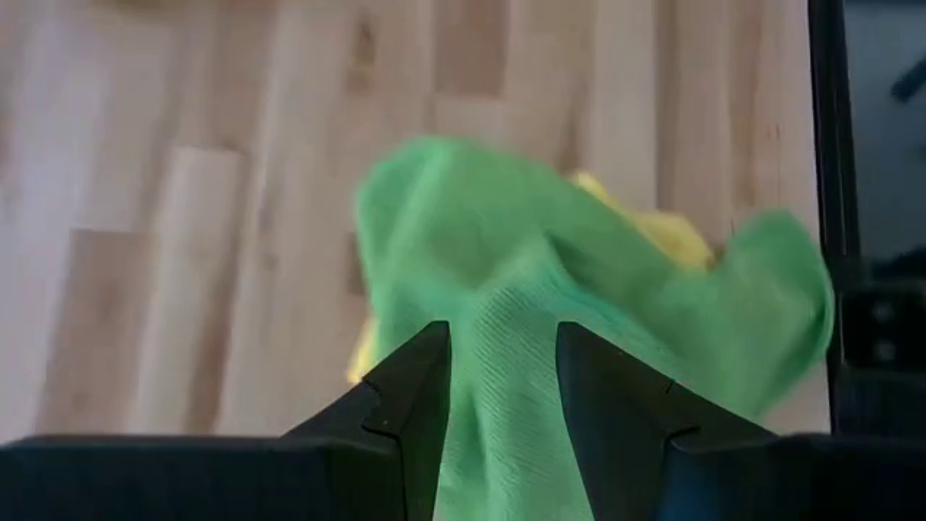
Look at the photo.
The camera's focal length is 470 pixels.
Along the approach direction, how far must the gripper still advance to reach the green towel at pixel column 499, row 253?
a. 9.6cm
b. 5.4cm
c. 3.1cm
d. 1.8cm
Answer: a.
